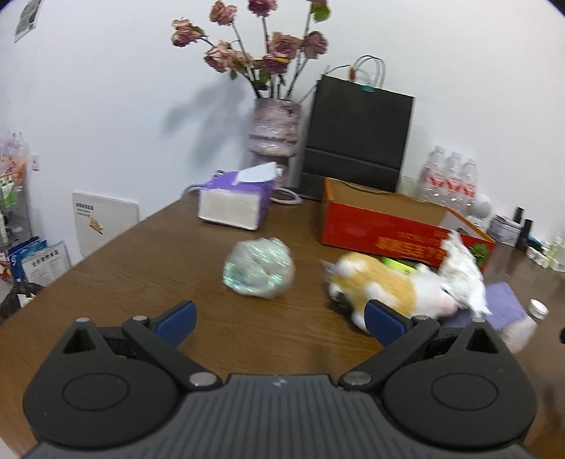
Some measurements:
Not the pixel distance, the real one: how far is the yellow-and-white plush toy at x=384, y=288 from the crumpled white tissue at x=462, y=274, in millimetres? 104 millimetres or so.
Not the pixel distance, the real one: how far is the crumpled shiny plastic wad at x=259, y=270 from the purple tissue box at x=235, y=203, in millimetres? 185 millimetres or so.
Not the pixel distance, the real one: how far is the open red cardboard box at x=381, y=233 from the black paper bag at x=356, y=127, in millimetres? 349 millimetres or so.
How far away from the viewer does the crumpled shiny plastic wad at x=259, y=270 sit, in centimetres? Roughly 25.5 centimetres from the viewpoint.
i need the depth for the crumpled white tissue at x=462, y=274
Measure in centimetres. About 23.2 centimetres.
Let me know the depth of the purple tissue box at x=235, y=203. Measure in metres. The depth is 0.411 metres.
